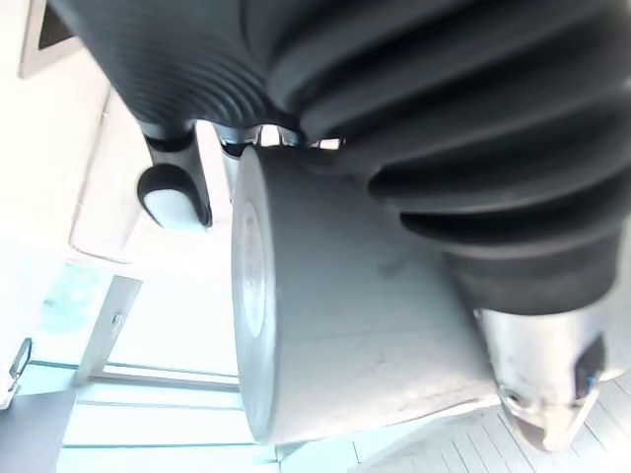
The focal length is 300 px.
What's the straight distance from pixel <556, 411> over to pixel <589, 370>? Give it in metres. 0.013
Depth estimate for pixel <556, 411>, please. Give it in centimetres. 7.4
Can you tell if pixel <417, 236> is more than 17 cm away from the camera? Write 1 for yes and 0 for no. 0
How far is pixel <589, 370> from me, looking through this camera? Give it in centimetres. 7.0
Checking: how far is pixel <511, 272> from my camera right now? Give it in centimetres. 6.2
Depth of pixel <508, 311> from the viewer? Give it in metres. 0.067
